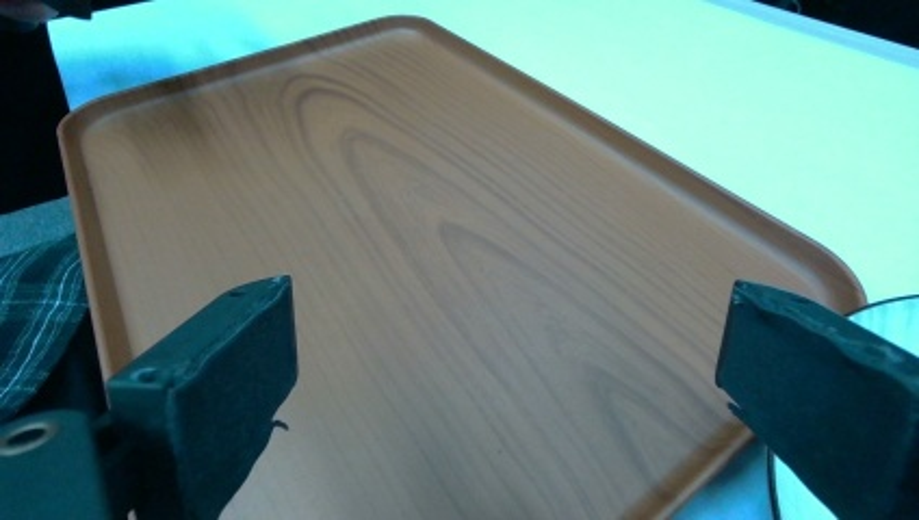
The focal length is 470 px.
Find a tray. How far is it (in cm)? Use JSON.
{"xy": [434, 248], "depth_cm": 22.5}
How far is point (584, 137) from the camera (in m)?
0.279
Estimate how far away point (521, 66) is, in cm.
35.1
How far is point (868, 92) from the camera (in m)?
0.309
